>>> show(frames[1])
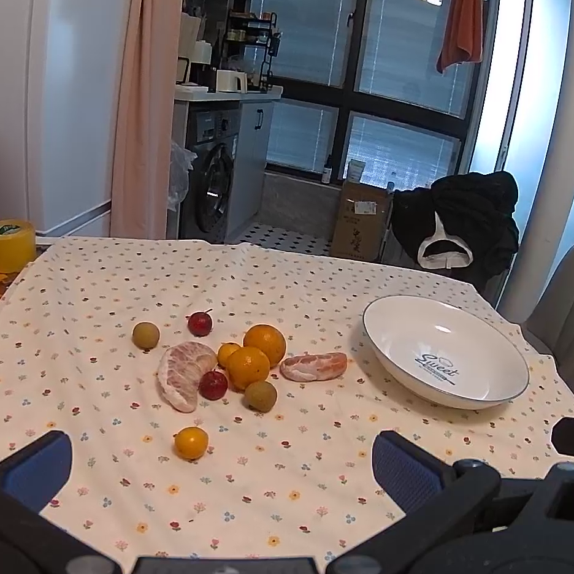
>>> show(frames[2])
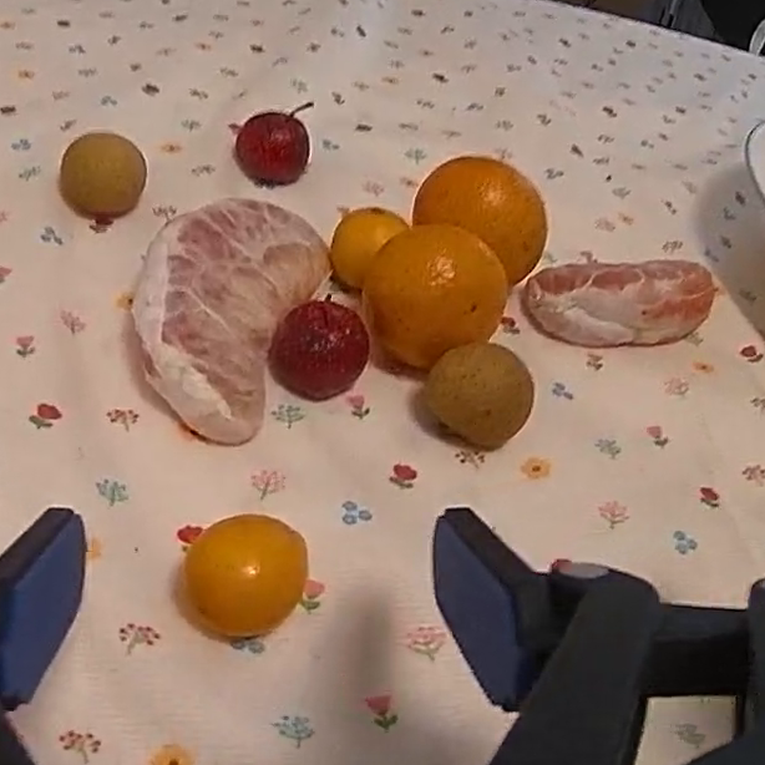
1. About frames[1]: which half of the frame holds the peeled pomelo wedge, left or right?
Left
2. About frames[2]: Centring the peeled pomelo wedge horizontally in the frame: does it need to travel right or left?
Right
